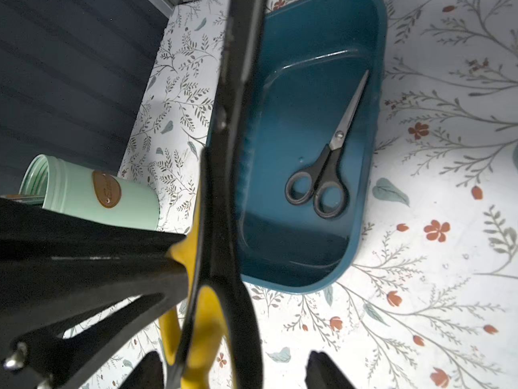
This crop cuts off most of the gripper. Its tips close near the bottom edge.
[request] What is the separation between the fingertips and the pale green cup at (88, 194)?
[reply] The separation between the fingertips and the pale green cup at (88, 194) measures 31.9cm.
[request] What is the separation between the fingertips and the scissors at (320, 174)?
[reply] The separation between the fingertips and the scissors at (320, 174) measures 21.2cm.
